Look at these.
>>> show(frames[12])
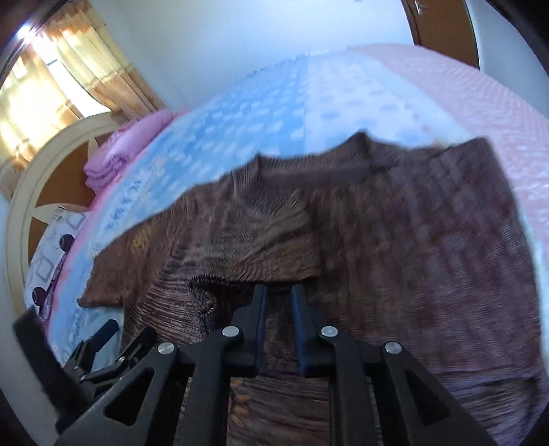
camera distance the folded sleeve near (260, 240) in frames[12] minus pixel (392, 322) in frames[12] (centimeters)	7
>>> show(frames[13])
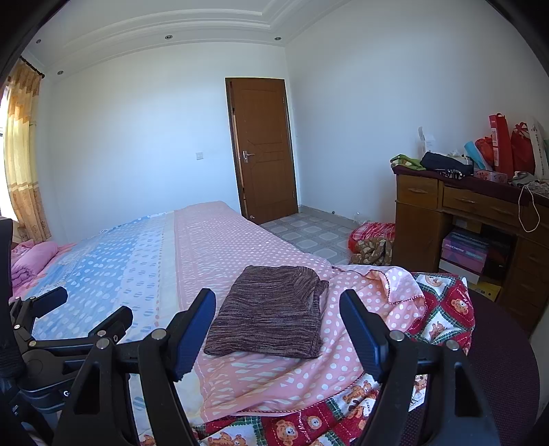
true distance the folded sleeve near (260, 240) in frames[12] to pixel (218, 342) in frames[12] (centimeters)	11
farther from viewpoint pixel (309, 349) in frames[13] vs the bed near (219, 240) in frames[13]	bed near (219, 240) in frames[13]
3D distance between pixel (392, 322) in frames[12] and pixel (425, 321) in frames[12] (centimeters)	2
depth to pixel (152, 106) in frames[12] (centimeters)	135
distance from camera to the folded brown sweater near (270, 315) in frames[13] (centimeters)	36
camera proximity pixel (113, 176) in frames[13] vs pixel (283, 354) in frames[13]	pixel (283, 354) in frames[13]
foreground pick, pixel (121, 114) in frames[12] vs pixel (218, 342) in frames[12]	pixel (218, 342) in frames[12]
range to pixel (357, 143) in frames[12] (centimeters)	18
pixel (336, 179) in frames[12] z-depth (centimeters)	18
